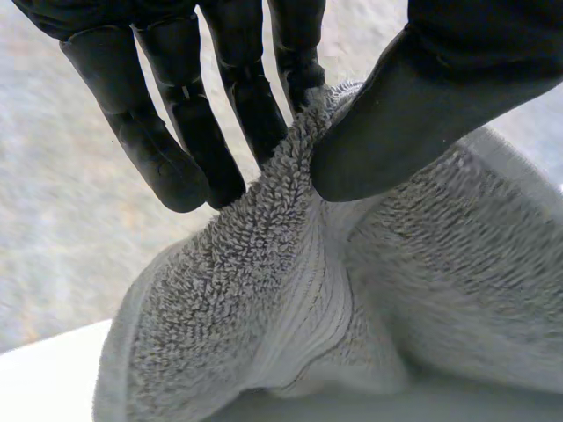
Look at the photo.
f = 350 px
Report the point-to-point distance between the surface at x=325, y=47 and the surface at x=115, y=245. Round it. Reply in plain English.
It comes to 50 cm.
At what distance from the camera does the surface at x=25, y=199 appear? Round it. Reply in plain English.
Around 49 cm.
What's the camera-distance offset of the surface at x=325, y=47 beyond the surface at x=115, y=245? Round it. Reply in plain English.
That's about 11 cm.
If I'm looking through this camera, how far away is the surface at x=82, y=98? Round it. Reply in plain English.
Estimated at 50 cm.
Give me the depth of the surface at x=32, y=294. Round it. Reply in plain English.
50 cm.
Tell me the distance from the viewpoint to the surface at x=131, y=273. Round it. Reply in plain English.
I'd say 54 cm.
I want to know how far the surface at x=17, y=120 is from the camera. Round it. Reply in plain English.
Roughly 48 cm from the viewpoint.
